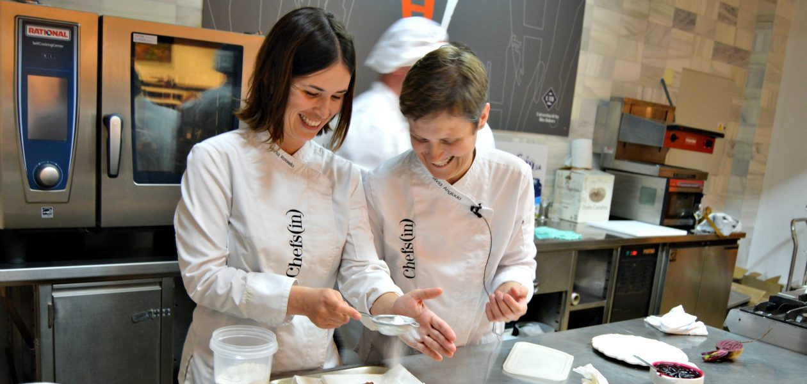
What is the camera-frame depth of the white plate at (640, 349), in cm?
177.1
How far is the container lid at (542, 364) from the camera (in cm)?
160.2
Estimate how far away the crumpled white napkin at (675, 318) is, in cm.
201.0
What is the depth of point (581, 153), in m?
4.19
